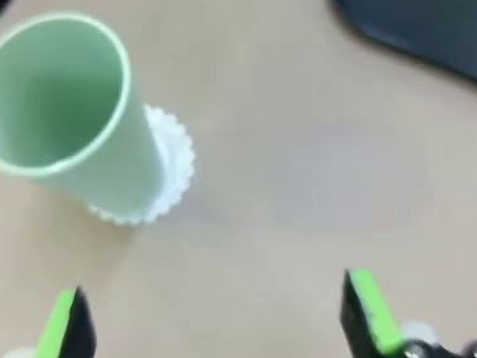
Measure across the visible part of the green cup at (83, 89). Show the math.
Physical span ~ 8.1 cm
Endpoints: (47, 185), (107, 29)
Span in pixels = sqrt((107 - 47)**2 + (185 - 29)**2) = 167 px
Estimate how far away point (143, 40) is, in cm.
41.2
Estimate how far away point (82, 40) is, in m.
0.247
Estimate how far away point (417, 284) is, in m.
0.310
